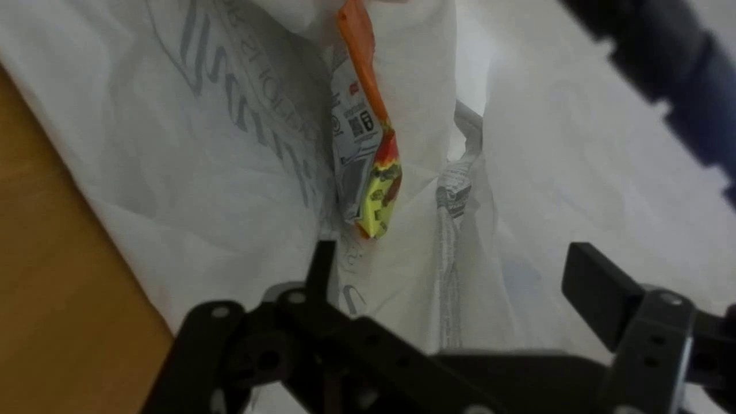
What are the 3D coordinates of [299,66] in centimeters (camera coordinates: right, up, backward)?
(-4.4, 8.7, -26.0)

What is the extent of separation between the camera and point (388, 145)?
0.671ft

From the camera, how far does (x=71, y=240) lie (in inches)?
4.55

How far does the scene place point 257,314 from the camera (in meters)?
0.114

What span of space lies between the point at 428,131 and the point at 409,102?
27 mm

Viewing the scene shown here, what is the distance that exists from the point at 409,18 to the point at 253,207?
0.204 m

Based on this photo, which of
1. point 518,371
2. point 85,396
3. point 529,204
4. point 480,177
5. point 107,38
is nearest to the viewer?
point 518,371

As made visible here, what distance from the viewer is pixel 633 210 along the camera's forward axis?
19.9 centimetres

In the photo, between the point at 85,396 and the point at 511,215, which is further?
the point at 511,215

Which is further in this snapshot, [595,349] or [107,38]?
[595,349]

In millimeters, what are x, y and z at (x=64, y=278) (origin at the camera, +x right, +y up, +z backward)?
(-81, -19, -111)

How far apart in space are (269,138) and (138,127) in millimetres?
78

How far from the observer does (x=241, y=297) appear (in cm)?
15.9

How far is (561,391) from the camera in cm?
8.4

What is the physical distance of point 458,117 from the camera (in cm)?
38.0

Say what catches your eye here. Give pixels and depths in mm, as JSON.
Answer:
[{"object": "wrapper", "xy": [368, 161], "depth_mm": 209}]

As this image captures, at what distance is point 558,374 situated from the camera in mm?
89

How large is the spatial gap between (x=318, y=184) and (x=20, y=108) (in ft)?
0.434
